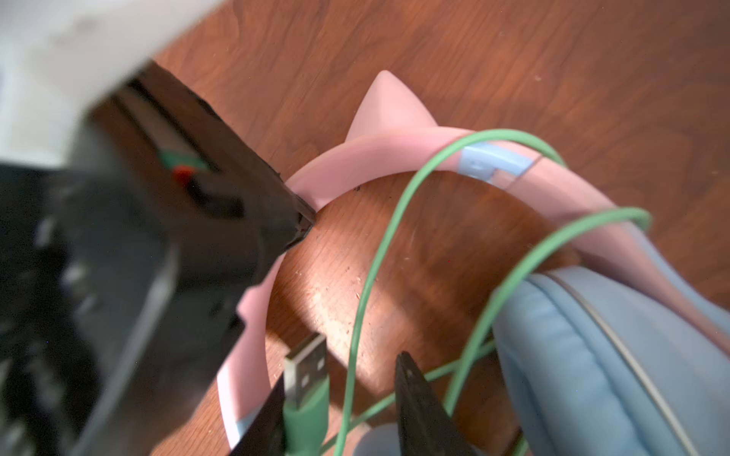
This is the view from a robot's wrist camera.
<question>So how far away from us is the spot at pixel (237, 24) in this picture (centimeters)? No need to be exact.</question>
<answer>15 centimeters.</answer>
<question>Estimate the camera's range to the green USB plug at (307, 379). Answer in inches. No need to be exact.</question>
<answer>3 inches.</answer>
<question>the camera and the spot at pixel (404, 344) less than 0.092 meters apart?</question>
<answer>Nope.</answer>
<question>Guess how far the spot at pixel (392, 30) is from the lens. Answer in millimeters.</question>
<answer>131 millimeters.</answer>
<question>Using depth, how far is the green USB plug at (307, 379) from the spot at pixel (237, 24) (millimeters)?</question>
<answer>179 millimeters.</answer>
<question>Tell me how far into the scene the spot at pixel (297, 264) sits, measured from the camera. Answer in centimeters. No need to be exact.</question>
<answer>15 centimeters.</answer>
